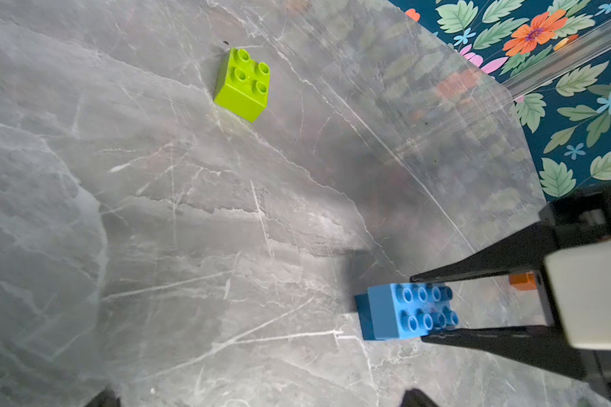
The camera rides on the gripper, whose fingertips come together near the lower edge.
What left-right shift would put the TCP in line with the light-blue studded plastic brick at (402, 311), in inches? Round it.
Roughly 3 in to the right for the light-blue studded plastic brick at (402, 311).
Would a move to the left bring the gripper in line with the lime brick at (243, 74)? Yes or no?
yes
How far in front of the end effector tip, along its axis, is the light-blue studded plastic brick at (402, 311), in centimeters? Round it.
9 cm more.
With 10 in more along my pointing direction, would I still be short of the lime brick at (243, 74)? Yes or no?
no
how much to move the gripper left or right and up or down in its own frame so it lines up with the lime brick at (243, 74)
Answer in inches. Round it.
To line the gripper up with the lime brick at (243, 74) in its own frame, it should move 1 in to the left and 3 in up.
